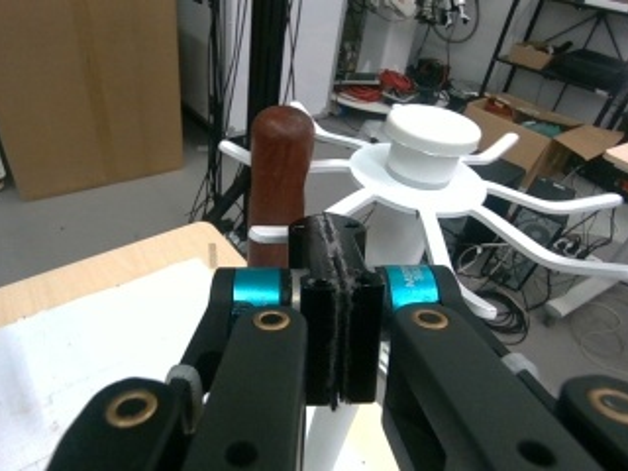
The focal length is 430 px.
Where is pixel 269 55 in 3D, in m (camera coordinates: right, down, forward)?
(-0.136, -0.546, 1.285)

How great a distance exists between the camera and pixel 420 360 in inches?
2.50

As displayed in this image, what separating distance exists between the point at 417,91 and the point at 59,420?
276.1cm

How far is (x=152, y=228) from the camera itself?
1.685m

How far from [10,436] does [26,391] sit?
0.053 m

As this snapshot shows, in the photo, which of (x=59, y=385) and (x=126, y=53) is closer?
(x=59, y=385)

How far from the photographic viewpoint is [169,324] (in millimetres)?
573

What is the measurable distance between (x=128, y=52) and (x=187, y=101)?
65.5 cm

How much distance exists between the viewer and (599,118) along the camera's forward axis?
2.328m

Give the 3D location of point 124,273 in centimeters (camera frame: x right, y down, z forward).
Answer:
(-29.4, 5.9, 64.1)

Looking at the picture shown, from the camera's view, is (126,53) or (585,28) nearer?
(126,53)

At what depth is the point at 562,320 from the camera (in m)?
1.596

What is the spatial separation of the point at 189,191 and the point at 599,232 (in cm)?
188.8

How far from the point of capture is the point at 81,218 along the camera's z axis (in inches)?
65.79

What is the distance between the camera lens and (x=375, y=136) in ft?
8.350

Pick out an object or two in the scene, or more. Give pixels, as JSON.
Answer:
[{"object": "brown handle", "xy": [279, 167]}]

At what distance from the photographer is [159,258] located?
68.0 cm

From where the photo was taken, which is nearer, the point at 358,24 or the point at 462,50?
the point at 358,24
